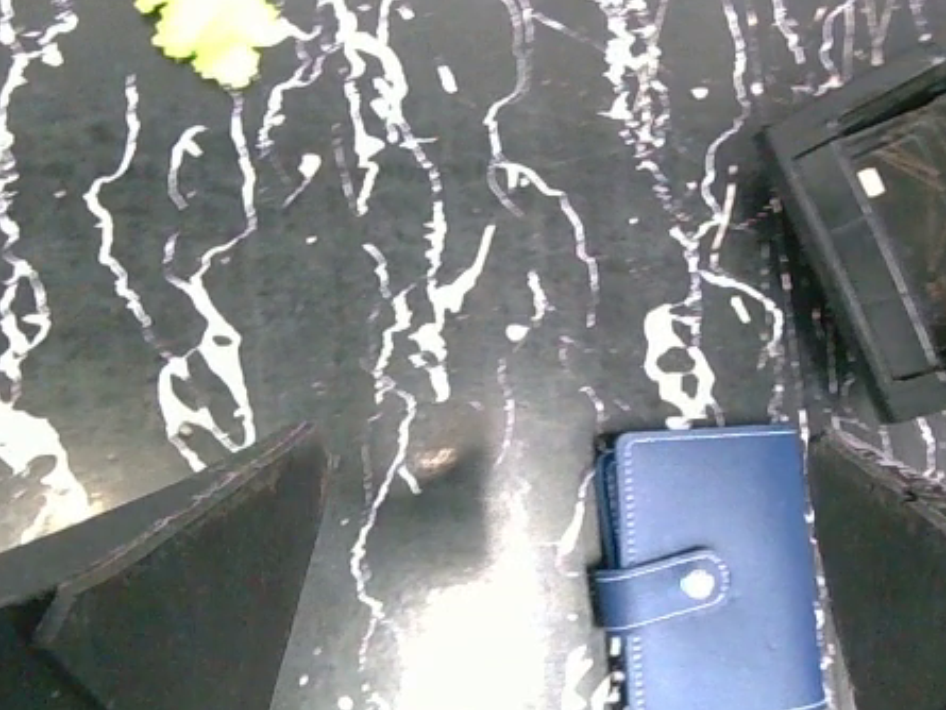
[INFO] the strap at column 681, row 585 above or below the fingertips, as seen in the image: below
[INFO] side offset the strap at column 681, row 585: 0.039 m to the right
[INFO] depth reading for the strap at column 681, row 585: 0.281 m
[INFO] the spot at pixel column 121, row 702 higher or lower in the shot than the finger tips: lower
